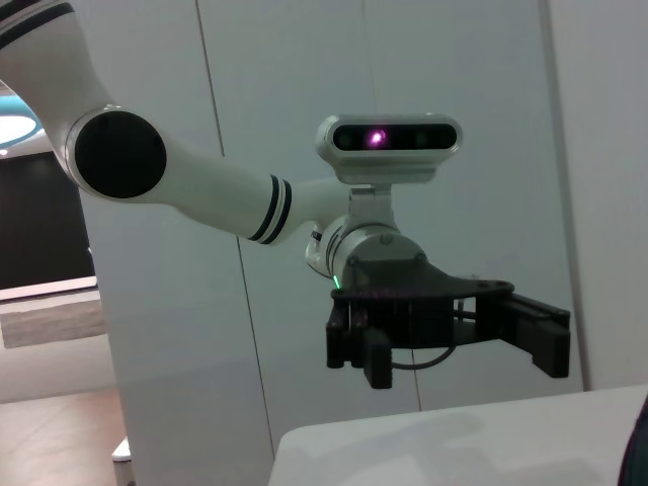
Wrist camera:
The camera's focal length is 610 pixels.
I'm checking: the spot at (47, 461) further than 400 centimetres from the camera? No.
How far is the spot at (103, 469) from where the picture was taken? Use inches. In camera coordinates, the spot at (103, 469) has a depth of 94.4 inches.
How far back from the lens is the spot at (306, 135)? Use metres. Seen from the camera, the spot at (306, 135) lies at a depth of 1.463 metres.
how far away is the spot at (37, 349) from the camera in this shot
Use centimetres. Looking through the camera, the spot at (37, 349) is about 397.0 centimetres away.
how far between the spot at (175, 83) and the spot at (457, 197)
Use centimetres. The vector from the spot at (175, 83) to the spot at (457, 197) has a length of 72.7 centimetres.
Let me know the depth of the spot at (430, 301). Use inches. In camera coordinates, the spot at (430, 301) has a depth of 15.3 inches.
